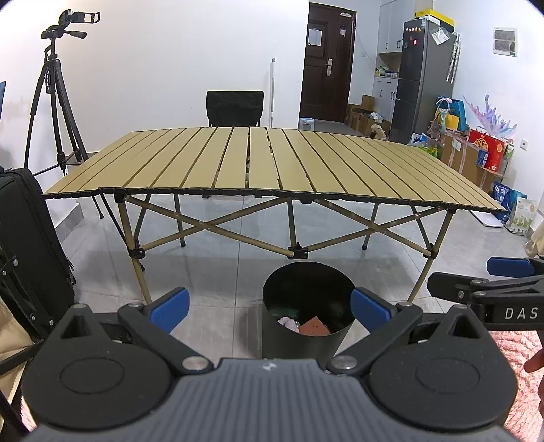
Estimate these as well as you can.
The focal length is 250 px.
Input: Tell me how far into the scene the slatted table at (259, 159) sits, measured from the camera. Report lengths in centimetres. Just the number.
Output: 57.8
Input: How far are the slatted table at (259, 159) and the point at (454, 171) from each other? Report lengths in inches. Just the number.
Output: 27.1
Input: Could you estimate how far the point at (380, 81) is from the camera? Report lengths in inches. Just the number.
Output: 140.1
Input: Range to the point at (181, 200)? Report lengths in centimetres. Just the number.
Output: 142.8
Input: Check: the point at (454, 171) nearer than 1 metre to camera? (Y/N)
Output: Y
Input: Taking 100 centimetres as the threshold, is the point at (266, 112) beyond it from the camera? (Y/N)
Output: Y
